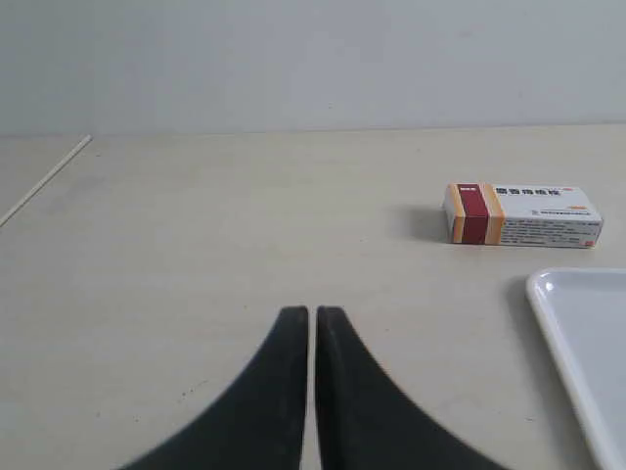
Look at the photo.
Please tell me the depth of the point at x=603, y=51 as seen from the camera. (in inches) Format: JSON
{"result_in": 23.3}
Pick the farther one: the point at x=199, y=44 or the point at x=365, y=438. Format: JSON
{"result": "point at x=199, y=44"}
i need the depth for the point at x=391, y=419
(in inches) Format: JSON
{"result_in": 2.8}
